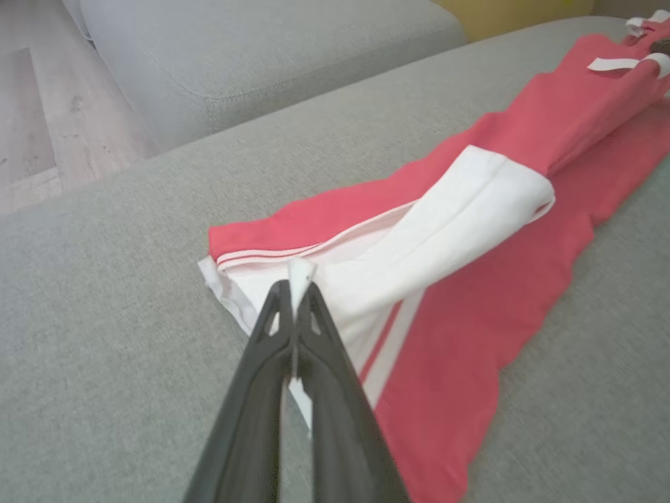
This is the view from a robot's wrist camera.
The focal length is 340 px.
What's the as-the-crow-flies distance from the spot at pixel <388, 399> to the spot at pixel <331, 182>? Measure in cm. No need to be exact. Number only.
17

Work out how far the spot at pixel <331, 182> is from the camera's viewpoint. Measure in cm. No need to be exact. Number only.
27

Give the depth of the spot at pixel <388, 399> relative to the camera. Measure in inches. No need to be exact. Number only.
6

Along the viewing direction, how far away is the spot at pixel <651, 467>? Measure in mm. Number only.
163

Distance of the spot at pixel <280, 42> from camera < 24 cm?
no

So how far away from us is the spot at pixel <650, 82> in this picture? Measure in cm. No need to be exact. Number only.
28

